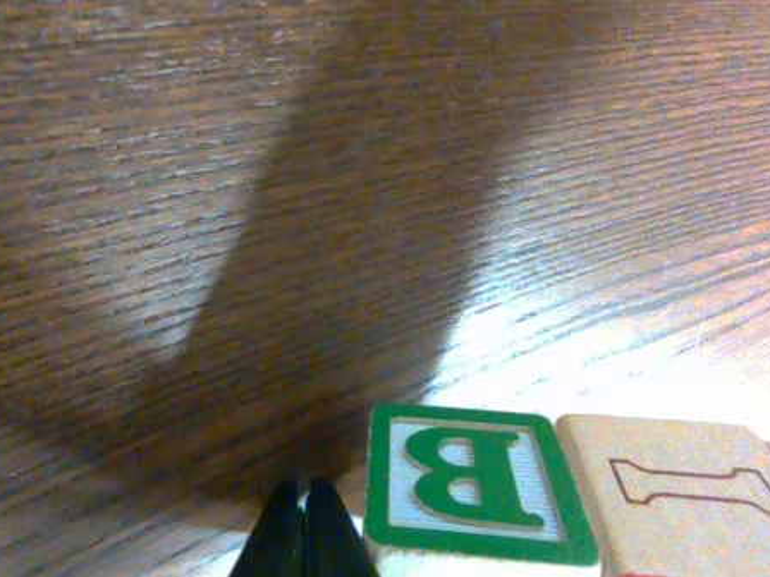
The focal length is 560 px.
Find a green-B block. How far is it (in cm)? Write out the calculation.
Position in the image: (471, 490)
Edge pixels: (369, 475), (576, 491)
Span in pixels = √((576 − 369)² + (491 − 475)²) = 208 px
True span ≈ 2.9 cm
Distance from the camera = focal length × true span / span in pixels = 560 × 2.9 / 208 = 7.8 cm
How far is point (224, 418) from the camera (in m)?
0.08
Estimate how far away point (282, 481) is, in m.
0.09
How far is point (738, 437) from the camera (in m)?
0.09
